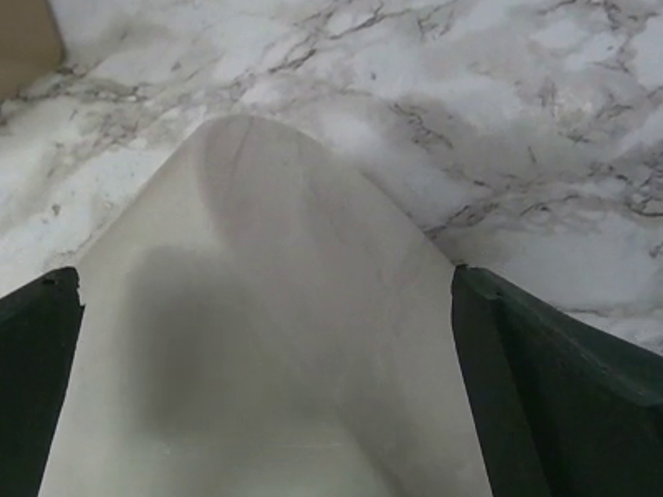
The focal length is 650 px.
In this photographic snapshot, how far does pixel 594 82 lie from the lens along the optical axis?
335 millimetres

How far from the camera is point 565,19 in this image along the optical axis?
33.3cm

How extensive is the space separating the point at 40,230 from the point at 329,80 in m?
0.226

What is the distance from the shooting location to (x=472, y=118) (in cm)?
35.3

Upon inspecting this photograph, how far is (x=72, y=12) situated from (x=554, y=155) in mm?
310

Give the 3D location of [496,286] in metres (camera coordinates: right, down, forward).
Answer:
(0.032, 0.007, 0.129)

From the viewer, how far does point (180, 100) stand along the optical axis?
1.296 feet

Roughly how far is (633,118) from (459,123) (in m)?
0.087

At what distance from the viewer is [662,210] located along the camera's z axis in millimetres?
337

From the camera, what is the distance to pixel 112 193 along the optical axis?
417 mm

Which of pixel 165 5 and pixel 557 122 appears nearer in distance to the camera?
pixel 557 122

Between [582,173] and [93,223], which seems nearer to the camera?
[582,173]

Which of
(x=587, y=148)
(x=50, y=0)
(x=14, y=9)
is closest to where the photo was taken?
(x=587, y=148)

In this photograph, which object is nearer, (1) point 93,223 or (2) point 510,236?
(2) point 510,236

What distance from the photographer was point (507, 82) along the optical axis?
13.60 inches

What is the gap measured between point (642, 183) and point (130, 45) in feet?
1.007

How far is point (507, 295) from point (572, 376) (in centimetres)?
3.3

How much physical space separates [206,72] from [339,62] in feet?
0.275

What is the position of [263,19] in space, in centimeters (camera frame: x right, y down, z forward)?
(-4.0, -13.5, 37.4)

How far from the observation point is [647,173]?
33.6cm

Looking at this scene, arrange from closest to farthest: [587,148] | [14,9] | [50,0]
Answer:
[587,148] → [14,9] → [50,0]

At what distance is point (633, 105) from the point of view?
0.332m

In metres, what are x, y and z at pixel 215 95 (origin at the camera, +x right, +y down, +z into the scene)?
(-0.071, -0.093, 0.389)
